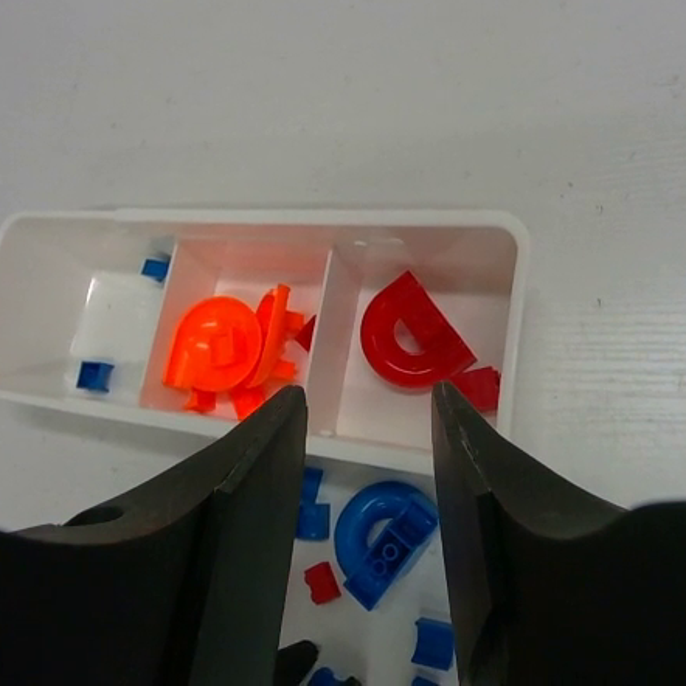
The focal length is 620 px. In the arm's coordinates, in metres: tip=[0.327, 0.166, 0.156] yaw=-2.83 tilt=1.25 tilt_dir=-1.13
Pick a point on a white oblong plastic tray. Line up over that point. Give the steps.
White oblong plastic tray: pixel (67, 298)
Where the gripper would land: (485, 460)
Error right in the picture ≈ -0.239 m
Error up in the picture ≈ 0.102 m
Picture right, in the arm's axes = (cos(yaw), sin(yaw)) = (cos(-2.83), sin(-2.83)) = (-0.952, -0.307)
Picture up, in the arm's axes = (-sin(yaw), cos(yaw)) = (0.307, -0.952)
Move = error right · picture right + error up · picture up = -0.239 · (-0.952, -0.307) + 0.102 · (0.307, -0.952) = (0.259, -0.024) m
Target = tip + move = (0.327, 0.166) + (0.259, -0.024) = (0.586, 0.142) m
Length of the move = √(0.259² + (-0.024)²) = 0.260 m
Lined up before the move (within 0.02 m)? 0.260 ≥ 0.02, so no
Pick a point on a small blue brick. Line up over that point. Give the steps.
Small blue brick: pixel (315, 516)
Where the gripper would land: (485, 460)
Error right in the picture ≈ -0.079 m
Error up in the picture ≈ -0.022 m
Picture right, in the arm's axes = (cos(yaw), sin(yaw)) = (cos(-2.83), sin(-2.83)) = (-0.952, -0.307)
Picture up, in the arm's axes = (-sin(yaw), cos(yaw)) = (0.307, -0.952)
Move = error right · picture right + error up · picture up = -0.079 · (-0.952, -0.307) + (-0.022) · (0.307, -0.952) = (0.068, 0.045) m
Target = tip + move = (0.327, 0.166) + (0.068, 0.045) = (0.395, 0.211) m
Length of the move = √(0.068² + 0.045²) = 0.082 m
Lined up before the move (within 0.02 m)? 0.082 ≥ 0.02, so no
